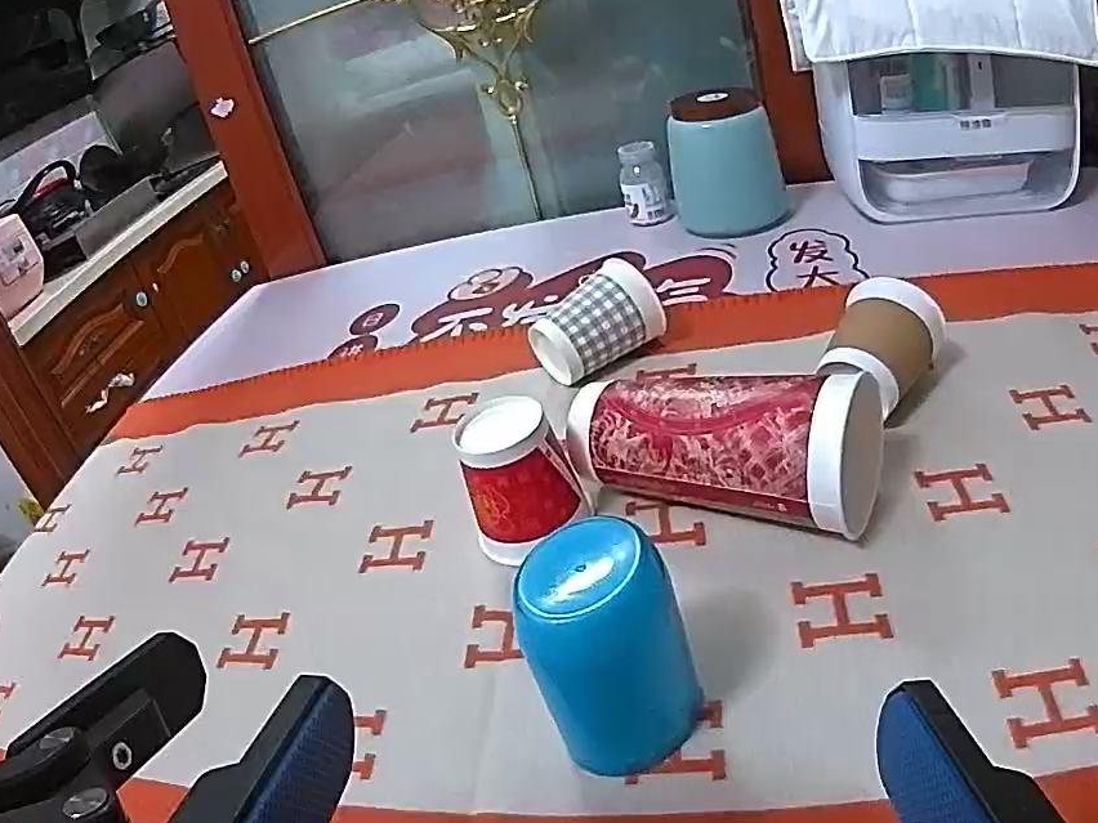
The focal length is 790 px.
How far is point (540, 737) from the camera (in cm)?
36.5
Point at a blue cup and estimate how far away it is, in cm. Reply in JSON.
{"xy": [597, 613], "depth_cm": 28.8}
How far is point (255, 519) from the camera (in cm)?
55.6
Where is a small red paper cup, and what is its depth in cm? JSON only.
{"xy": [526, 491], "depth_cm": 43.4}
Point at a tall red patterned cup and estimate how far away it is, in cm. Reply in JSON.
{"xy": [790, 450], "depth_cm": 38.5}
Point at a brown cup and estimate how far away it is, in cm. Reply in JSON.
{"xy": [891, 327], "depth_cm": 47.0}
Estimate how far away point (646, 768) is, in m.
0.339
